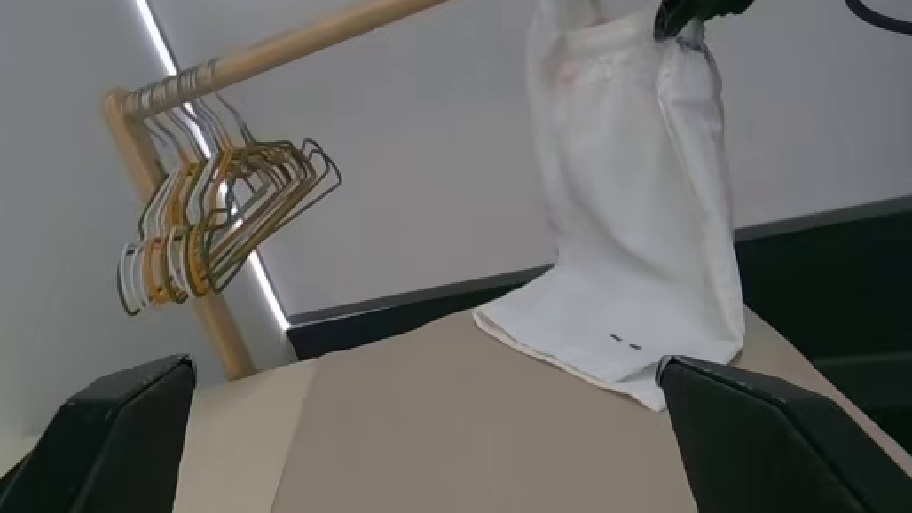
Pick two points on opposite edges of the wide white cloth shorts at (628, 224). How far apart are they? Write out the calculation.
Real size ≈ 27.8 cm
Edge pixels: (598, 386), (663, 40)
Apparent size = √((663 - 598)² + (386 - 40)²) = 352 px
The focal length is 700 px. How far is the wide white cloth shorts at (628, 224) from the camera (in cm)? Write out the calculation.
Distance = focal length × real size / apparent size = 700 × 27.8 / 352 = 55.3 cm
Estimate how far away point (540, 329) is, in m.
0.627
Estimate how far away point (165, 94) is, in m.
0.697
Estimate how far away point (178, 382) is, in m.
0.095
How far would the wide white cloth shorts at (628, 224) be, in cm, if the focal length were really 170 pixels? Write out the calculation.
Distance = focal length × real size / apparent size = 170 × 27.8 / 352 = 13.4 cm
